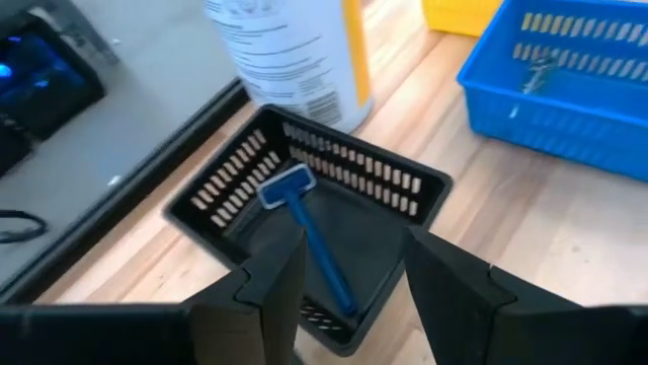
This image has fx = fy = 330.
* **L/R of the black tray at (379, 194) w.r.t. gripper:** Right.
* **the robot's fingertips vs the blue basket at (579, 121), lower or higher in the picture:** Lower.
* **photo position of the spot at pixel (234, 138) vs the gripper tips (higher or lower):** Higher.
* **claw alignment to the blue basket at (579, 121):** Right: 5.5 in, up: 1.0 in.
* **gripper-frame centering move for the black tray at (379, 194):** Right: 1.1 in, down: 1.2 in.
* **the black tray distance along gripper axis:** 4.8 in.
